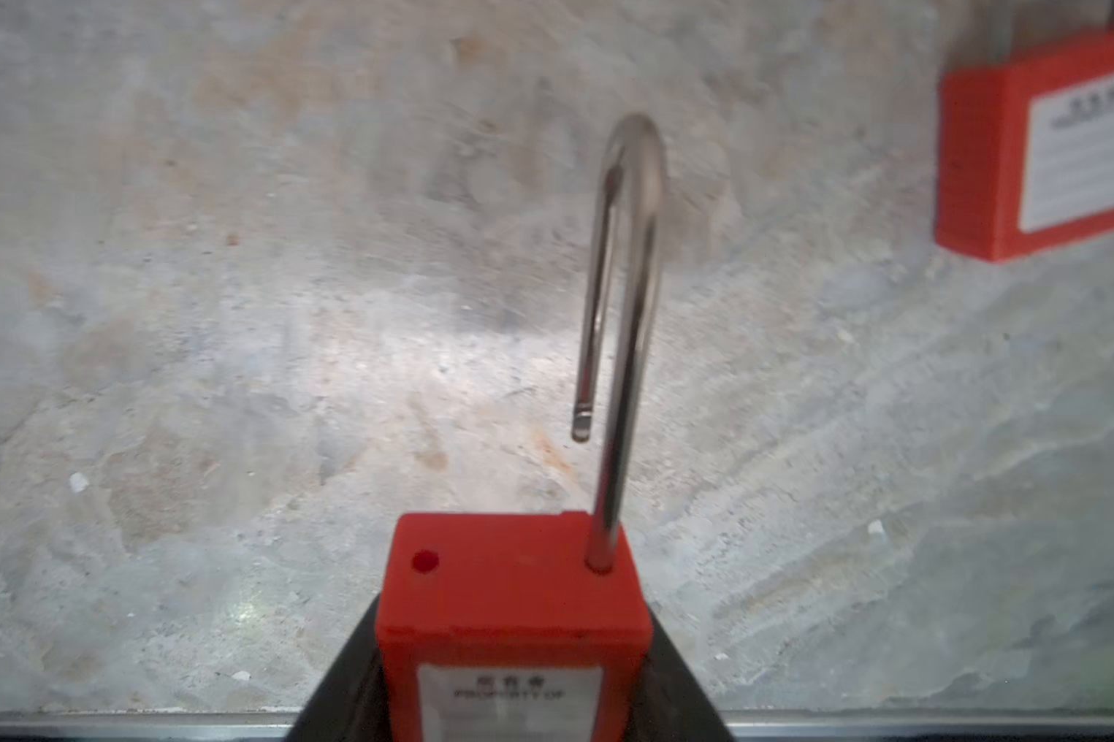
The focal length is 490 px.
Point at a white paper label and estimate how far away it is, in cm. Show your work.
Location: (497, 703)
Endpoints: (420, 702), (597, 702)
Span in the image = 597 − 420 = 177 px
Real span ≈ 2.6 cm
Distance from the camera = focal length × real span / span in the image = 490 × 2.6 / 177 = 7.2 cm
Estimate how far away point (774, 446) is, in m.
0.175
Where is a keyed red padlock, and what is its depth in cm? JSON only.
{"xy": [1057, 119], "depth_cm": 11.6}
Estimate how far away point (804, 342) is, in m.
0.160
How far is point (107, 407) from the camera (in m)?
0.175
